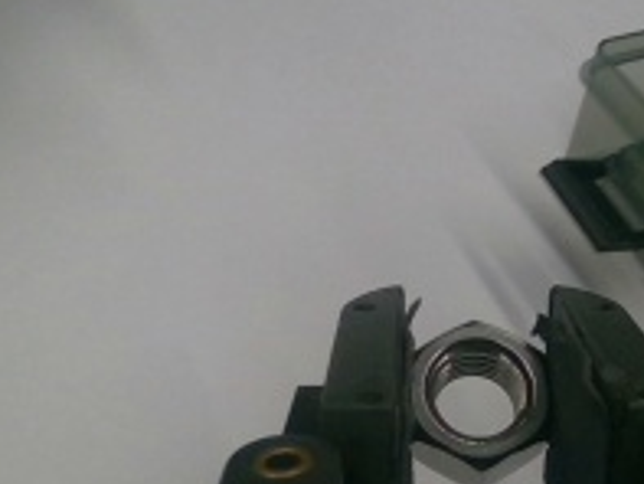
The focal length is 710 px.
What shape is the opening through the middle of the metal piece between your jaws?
Round
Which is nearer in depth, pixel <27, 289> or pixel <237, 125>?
pixel <27, 289>
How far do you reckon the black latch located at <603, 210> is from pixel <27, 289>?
14.2 centimeters
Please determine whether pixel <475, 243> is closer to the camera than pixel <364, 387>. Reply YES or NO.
NO
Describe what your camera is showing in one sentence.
Two dark gripper jaws hold a shiny metal nut over a plain pale surface, with part of a clear container with a dark clip at the right edge.
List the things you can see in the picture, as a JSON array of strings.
["metal nut", "dark gripper jaws", "clear container with a dark clip", "pale surface"]
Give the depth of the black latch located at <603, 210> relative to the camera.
16.1 centimeters
